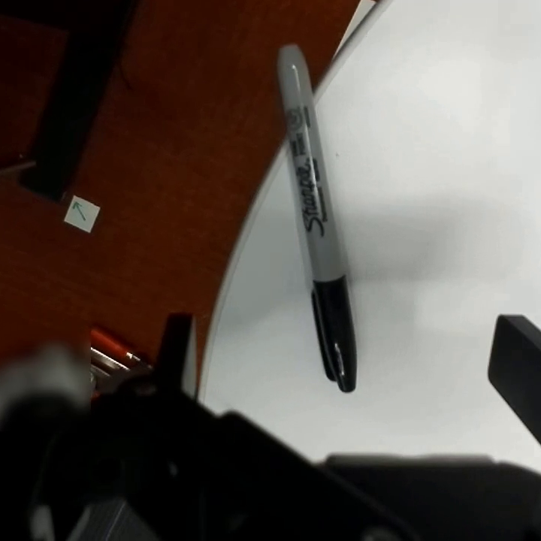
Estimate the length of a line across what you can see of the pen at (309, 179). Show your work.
True size ≈ 13.6 cm
Opposite edges: (286, 46), (347, 391)
Apparent size = √((347 − 286)² + (391 − 46)²) = 350 px
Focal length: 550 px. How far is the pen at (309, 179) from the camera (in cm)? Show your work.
Depth = focal length × true size ÷ apparent size = 550 × 13.6 ÷ 350 = 21.4 cm
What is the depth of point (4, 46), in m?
0.90
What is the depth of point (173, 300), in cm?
103.2
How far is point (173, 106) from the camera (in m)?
0.92
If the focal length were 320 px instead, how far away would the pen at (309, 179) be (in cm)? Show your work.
Depth = focal length × true size ÷ apparent size = 320 × 13.6 ÷ 350 = 12.4 cm
